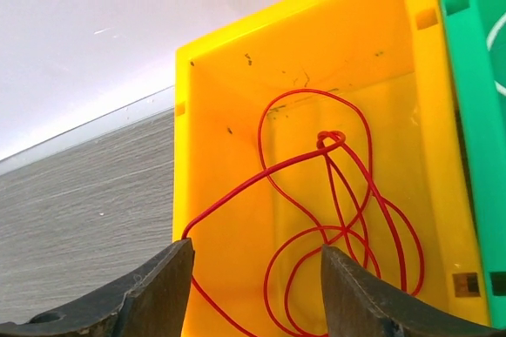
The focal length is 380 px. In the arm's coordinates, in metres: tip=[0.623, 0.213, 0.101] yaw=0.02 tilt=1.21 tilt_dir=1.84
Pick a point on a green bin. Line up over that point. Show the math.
Green bin: pixel (492, 174)
Spot straight below the gripper: (327, 269)
Offset right in the image ≈ 0.083 m
Offset up in the image ≈ 0.015 m
Image right, in the arm's axes = (cos(yaw), sin(yaw)) = (cos(0.02), sin(0.02)) = (1.000, 0.020)
Image up, in the arm's axes = (-sin(yaw), cos(yaw)) = (-0.020, 1.000)
Move = offset right × image right + offset up × image up = 0.083 × (1.000, 0.020) + 0.015 × (-0.020, 1.000) = (0.083, 0.017) m
Target = tip + move = (0.623, 0.213) + (0.083, 0.017) = (0.706, 0.230) m
Length of the move = √(0.083² + 0.017²) = 0.085 m
Already lined up (within 0.02 m)? 0.085 ≥ 0.02, so no
